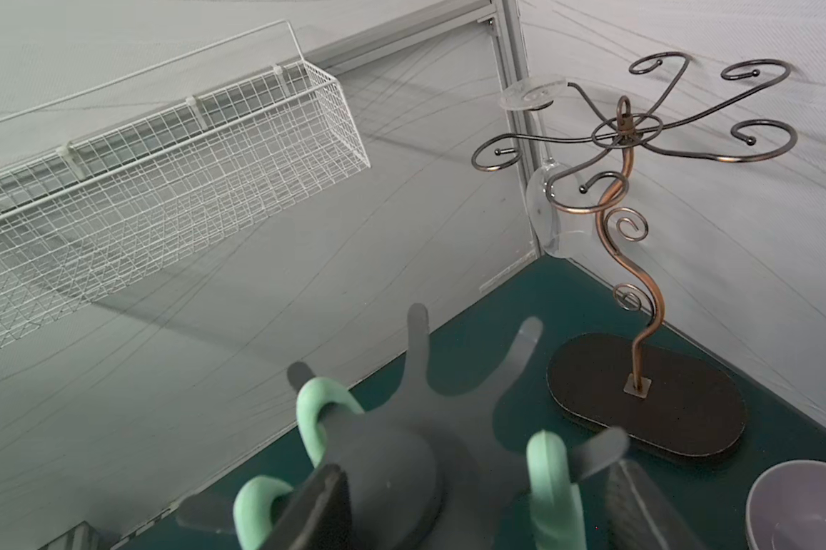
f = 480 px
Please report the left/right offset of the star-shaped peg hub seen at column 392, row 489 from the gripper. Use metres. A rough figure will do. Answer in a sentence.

The lateral move that lines the hand up with the star-shaped peg hub seen at column 392, row 489 is 0.02 m to the left.

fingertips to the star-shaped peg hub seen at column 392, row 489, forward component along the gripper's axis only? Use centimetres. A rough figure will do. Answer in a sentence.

The approach-axis offset between the TCP and the star-shaped peg hub seen at column 392, row 489 is 1 cm.

